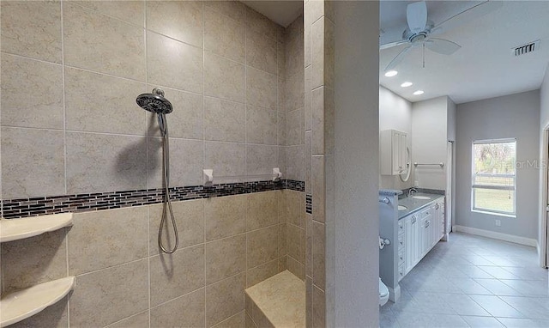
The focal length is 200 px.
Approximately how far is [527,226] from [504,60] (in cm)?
323

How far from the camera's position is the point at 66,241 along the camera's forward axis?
1.00 meters

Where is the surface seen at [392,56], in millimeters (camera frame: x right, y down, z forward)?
(1458, -1330, 2471)

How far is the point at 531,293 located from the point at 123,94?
15.1 feet

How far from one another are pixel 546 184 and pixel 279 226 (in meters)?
4.06

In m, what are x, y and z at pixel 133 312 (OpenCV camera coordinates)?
(-0.82, 0.86, 1.16)

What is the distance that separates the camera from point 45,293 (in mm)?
913

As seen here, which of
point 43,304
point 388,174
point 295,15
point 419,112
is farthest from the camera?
point 419,112

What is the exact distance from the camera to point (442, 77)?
10.1 feet

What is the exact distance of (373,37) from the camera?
3.66 ft

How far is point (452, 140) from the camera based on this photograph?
4.31 meters

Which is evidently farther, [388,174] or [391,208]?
[388,174]

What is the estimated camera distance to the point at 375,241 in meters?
1.17

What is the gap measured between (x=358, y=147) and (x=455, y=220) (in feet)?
17.3

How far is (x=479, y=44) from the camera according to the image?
2.20 metres

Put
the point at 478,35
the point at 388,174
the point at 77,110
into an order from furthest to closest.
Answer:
the point at 388,174, the point at 478,35, the point at 77,110

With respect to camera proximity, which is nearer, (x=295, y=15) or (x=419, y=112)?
(x=295, y=15)

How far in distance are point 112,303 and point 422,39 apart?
307cm

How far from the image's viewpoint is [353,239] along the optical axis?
3.32 feet

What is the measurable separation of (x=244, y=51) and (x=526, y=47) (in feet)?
10.4

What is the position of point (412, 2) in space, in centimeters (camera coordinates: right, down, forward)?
(109, -128, 158)

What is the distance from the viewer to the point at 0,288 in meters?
0.87

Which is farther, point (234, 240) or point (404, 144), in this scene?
point (404, 144)
